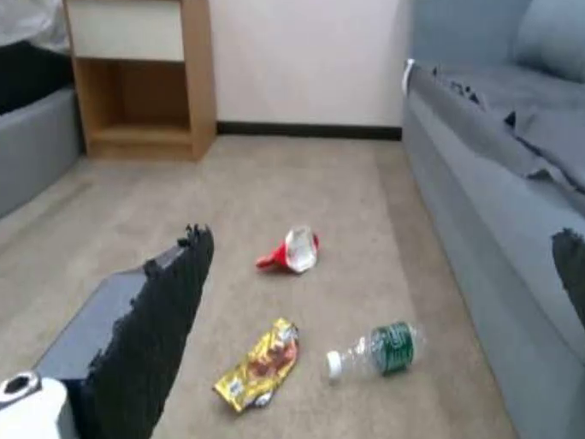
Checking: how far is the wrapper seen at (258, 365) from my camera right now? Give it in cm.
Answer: 71.6 centimeters
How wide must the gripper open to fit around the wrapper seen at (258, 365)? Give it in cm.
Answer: 7.3 centimeters
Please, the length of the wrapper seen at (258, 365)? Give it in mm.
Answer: 168 millimeters
